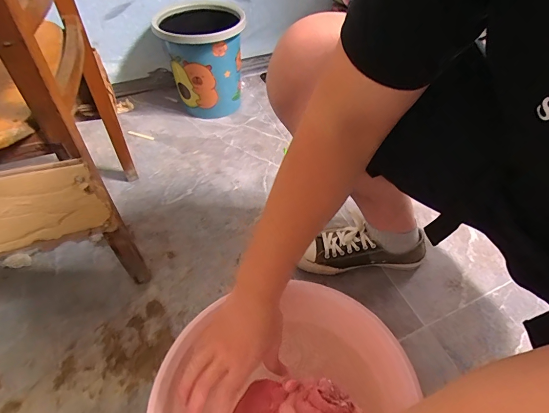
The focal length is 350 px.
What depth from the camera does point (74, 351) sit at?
653 millimetres

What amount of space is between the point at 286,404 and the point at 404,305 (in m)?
0.369

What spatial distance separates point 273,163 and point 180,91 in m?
0.391

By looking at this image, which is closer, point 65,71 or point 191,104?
point 65,71

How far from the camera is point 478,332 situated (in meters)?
0.663

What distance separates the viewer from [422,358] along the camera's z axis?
0.632 m

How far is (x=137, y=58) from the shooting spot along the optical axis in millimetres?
1123

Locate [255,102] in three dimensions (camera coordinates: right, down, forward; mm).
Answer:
(-65, -354, 1194)

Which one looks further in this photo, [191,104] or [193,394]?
[191,104]

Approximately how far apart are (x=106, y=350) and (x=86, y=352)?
0.038 m

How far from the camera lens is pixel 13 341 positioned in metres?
0.664

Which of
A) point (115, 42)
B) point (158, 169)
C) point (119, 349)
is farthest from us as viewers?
point (115, 42)

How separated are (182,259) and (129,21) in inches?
30.31

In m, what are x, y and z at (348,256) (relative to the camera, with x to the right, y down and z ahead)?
(0.153, 0.101, 0.720)

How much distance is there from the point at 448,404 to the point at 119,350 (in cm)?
55.8

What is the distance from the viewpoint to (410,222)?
670 millimetres

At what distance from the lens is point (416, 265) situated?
2.487ft

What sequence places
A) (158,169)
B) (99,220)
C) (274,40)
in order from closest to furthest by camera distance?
(99,220), (158,169), (274,40)

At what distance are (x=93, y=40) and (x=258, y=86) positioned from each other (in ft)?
1.753

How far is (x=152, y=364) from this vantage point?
643mm

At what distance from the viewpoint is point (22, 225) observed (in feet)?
1.692

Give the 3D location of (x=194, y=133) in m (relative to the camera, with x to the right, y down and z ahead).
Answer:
(-0.246, -0.224, 1.085)

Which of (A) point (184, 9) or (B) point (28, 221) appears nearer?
(B) point (28, 221)
